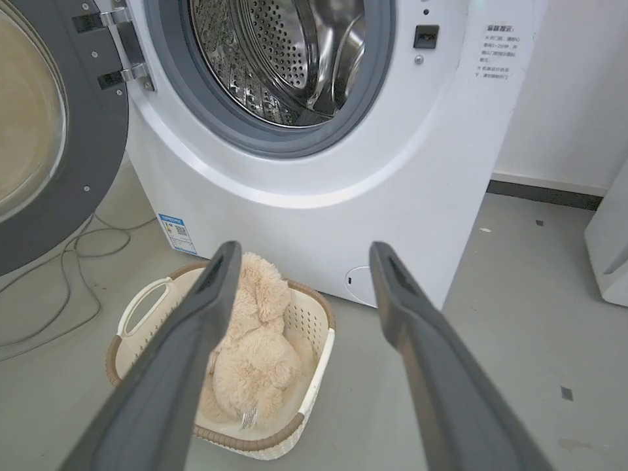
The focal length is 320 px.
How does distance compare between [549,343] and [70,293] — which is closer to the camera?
[549,343]

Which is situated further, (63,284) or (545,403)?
(63,284)

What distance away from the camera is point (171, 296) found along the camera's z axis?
1.760 feet

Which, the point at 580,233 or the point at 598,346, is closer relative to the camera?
the point at 598,346

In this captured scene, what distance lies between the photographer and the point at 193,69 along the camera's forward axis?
1.603 ft

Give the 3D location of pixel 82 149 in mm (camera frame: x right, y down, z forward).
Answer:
(-328, -123, 433)

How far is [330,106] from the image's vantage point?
782 mm

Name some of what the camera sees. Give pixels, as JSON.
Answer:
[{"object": "grey cable", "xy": [44, 295]}]

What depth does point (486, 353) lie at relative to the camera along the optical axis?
0.57 meters

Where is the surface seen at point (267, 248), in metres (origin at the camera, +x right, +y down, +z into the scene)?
(-0.091, 0.024, 0.617)

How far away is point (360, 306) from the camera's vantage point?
2.139 feet

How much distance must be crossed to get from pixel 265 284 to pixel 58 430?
0.43m

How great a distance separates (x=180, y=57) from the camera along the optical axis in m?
0.47

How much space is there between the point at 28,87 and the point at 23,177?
0.368ft

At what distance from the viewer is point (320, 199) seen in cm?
50.2

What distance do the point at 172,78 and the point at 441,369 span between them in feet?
1.76

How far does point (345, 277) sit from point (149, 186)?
1.409 ft

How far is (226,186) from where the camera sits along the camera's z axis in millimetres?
554
